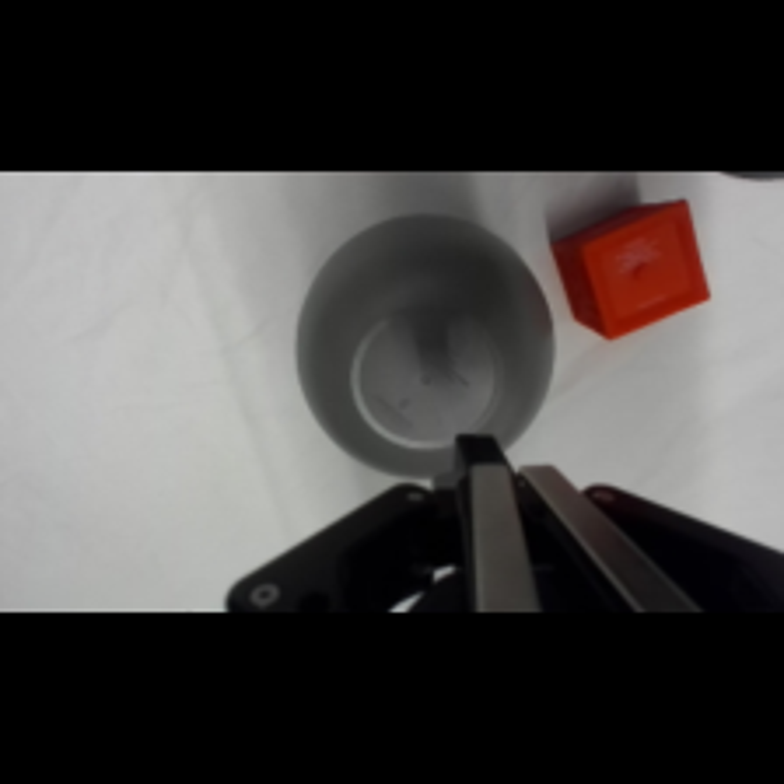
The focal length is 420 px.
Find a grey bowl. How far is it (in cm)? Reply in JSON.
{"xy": [421, 334], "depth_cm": 21.8}
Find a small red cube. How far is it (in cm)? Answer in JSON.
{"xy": [631, 271], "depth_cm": 22.1}
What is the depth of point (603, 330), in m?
0.232
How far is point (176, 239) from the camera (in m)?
0.269
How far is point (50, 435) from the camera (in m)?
0.314
